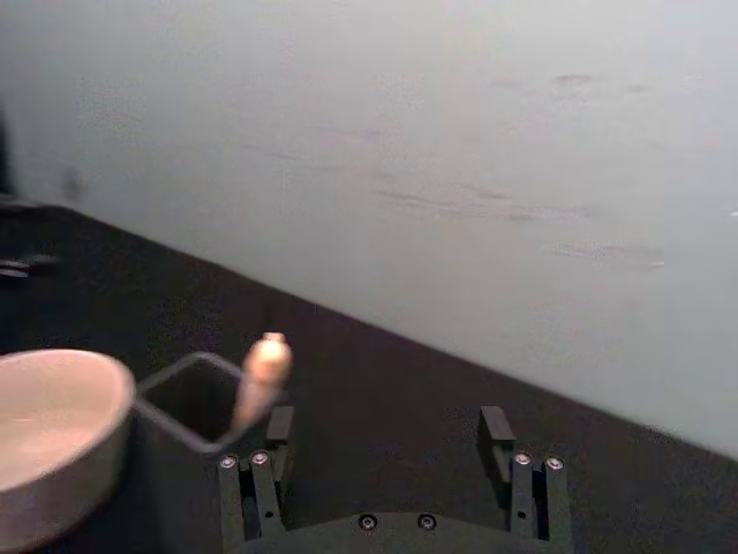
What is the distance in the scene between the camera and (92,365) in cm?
33.2

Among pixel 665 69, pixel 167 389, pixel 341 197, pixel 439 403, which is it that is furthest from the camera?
pixel 341 197

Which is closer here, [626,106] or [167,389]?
[167,389]

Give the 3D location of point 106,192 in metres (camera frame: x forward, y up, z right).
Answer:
(0.751, 0.142, -0.433)

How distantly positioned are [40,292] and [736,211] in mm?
707

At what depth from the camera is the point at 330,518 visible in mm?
318

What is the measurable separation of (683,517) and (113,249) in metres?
0.73

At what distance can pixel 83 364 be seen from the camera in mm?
334

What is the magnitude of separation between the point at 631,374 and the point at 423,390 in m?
0.19

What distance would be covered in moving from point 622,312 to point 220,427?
1.118ft

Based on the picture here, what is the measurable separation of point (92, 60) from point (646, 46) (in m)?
0.70

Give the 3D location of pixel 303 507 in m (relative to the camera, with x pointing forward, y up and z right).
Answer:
(0.325, -0.166, -0.045)

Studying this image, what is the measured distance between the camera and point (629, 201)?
0.36 m

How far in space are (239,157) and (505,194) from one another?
1.100 ft

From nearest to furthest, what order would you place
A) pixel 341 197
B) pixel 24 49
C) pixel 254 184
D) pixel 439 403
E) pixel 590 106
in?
pixel 590 106 < pixel 439 403 < pixel 341 197 < pixel 254 184 < pixel 24 49

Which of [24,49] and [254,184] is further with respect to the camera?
[24,49]

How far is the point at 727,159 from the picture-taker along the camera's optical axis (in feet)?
1.06

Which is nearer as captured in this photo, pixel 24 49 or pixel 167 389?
pixel 167 389

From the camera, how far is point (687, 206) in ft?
1.13

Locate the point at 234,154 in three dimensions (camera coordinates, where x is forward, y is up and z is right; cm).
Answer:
(57.3, 15.6, -16.7)

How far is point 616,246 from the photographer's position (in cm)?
38.1

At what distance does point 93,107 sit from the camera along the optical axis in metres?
0.69

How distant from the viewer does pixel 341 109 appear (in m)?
0.47
